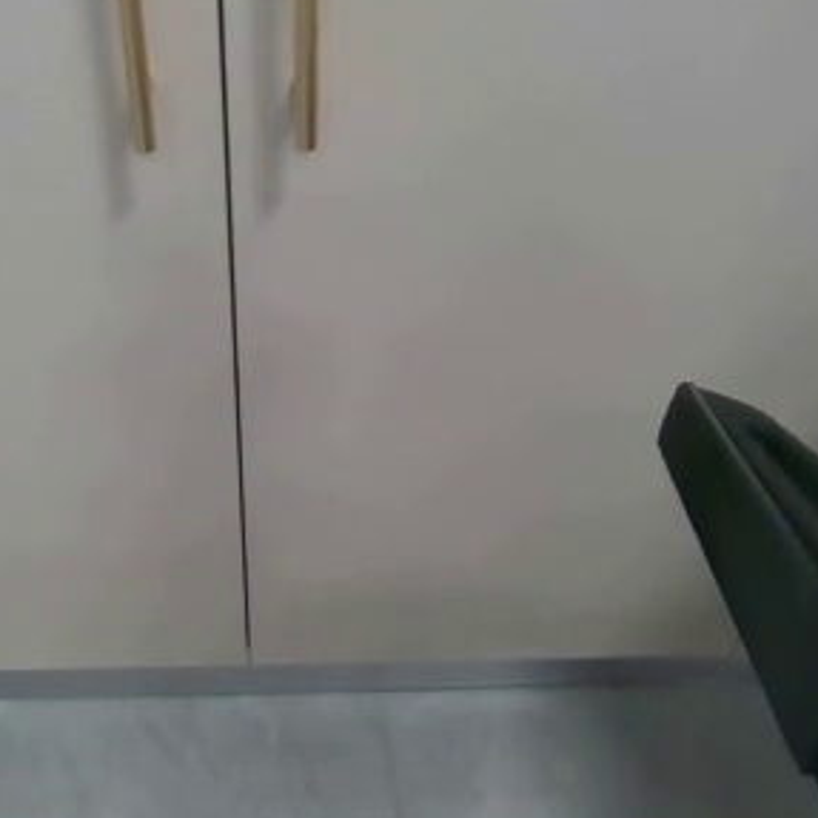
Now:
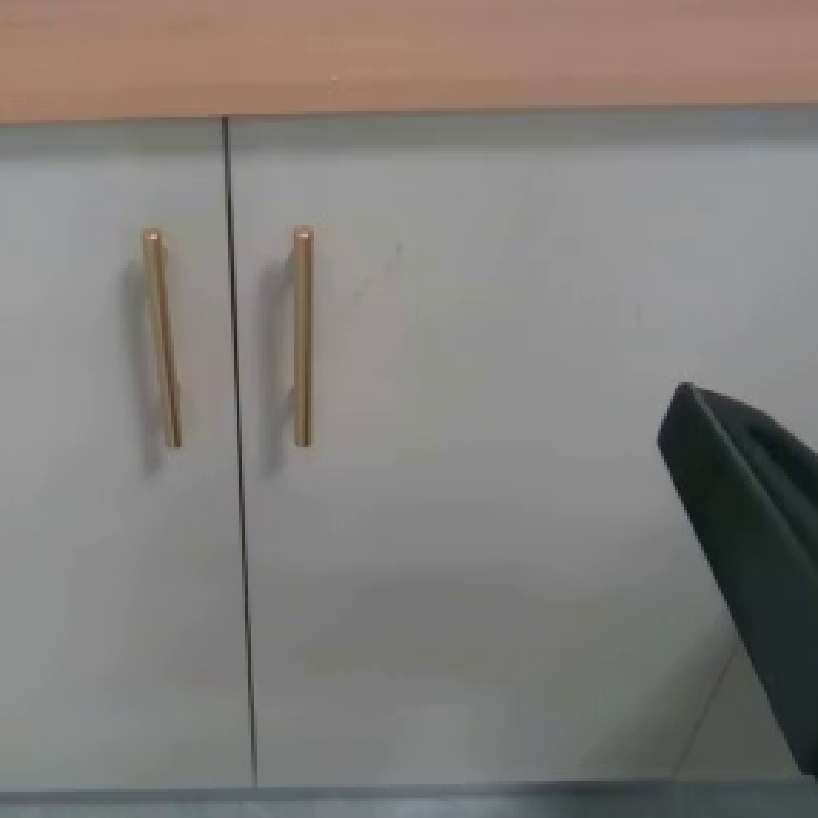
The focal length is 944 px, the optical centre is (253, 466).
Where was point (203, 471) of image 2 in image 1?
[183, 204]
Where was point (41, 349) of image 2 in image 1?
out of view
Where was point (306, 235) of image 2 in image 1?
out of view
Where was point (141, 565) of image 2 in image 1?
[110, 352]
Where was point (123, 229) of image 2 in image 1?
out of view
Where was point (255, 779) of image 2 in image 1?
[250, 655]
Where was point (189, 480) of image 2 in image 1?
[168, 221]
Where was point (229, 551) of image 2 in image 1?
[216, 331]
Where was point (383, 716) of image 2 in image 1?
[398, 571]
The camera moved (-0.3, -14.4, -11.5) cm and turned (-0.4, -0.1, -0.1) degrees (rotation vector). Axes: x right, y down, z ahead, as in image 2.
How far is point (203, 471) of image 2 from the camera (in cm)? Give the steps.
Match in image 1: (183, 204)
Lens distortion: small
Without the rotation = (183, 204) rotated by (0.4, 0.1, 0.1) degrees = (185, 197)
Parallax in y = 197 - 471 = -274 px
Pixels from centre = 197 - 466 = -269 px
Depth = (focal length · move down - pixels from centre · move ahead) / parallax = (944 · (-14.4) - (-269) · (-11.5)) / (-274) = (-13593.6 - 3093.5) / (-274) = -16687.1 / (-274) = 60.9 cm
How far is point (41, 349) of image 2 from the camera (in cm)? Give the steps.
Match in image 1: out of view, so can't triangulate
Depth by eye ≈ 55.1 cm
